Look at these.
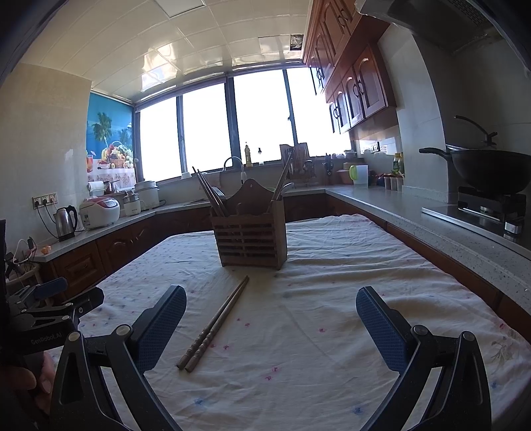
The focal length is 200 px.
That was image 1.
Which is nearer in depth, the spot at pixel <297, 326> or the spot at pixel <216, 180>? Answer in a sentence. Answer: The spot at pixel <297, 326> is nearer.
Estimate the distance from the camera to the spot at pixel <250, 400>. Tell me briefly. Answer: Somewhere near 14 centimeters.
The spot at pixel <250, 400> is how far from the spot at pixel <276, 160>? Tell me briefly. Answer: ~215 centimeters
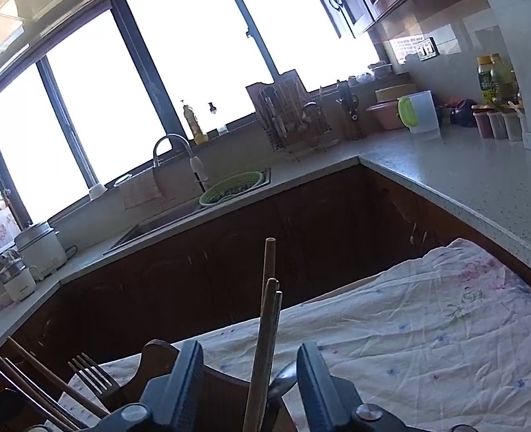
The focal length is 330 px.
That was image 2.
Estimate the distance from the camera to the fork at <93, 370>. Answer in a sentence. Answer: The depth is 22 centimeters.
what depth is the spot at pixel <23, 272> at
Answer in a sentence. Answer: It's 133 centimeters away.
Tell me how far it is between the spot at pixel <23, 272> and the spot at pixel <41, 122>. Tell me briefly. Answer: roughly 112 centimeters
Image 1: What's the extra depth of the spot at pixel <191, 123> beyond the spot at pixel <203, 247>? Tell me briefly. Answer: Around 150 centimeters deeper.
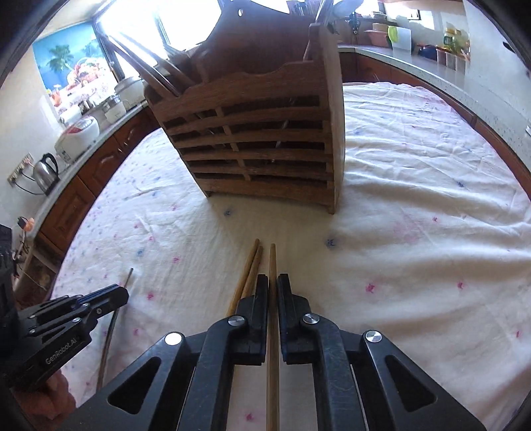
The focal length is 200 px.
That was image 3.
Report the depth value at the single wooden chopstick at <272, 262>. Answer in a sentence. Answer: It's about 14 centimeters away.
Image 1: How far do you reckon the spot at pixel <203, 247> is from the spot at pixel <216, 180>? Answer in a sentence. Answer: My estimate is 156 centimeters.
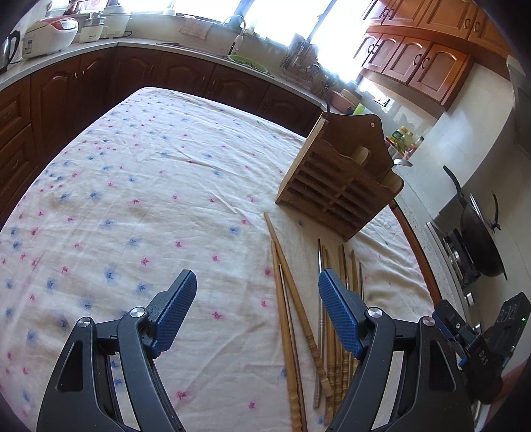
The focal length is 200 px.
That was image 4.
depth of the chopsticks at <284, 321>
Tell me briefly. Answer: Roughly 18 centimeters from the viewpoint.
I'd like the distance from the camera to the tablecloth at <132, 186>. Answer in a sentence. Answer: It's roughly 21 centimeters from the lens.
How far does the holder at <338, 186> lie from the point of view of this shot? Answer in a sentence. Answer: It's about 26 centimeters away.
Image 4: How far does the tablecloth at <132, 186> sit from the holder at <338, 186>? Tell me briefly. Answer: 26 centimeters or so.
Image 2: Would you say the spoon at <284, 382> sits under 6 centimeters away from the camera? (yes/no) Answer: No
